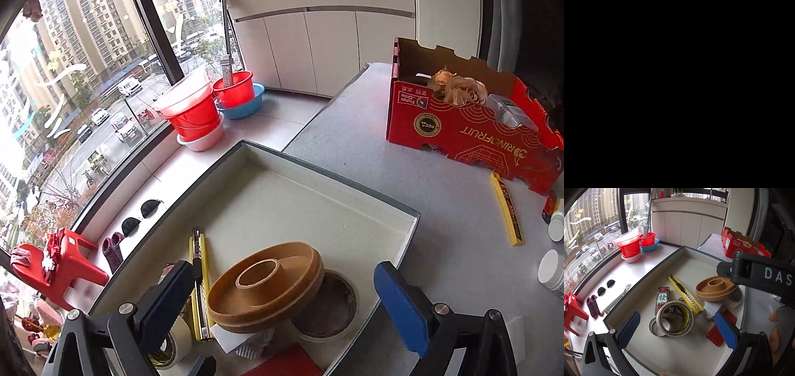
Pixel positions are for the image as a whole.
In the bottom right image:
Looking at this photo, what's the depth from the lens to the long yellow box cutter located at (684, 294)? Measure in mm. About 157mm.
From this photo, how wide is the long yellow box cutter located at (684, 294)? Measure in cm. About 1.7cm.
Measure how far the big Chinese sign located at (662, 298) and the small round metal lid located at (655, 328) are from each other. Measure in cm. About 5.2cm.
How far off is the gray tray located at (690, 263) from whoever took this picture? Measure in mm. About 248mm.
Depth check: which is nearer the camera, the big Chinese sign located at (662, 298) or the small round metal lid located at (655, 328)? The small round metal lid.
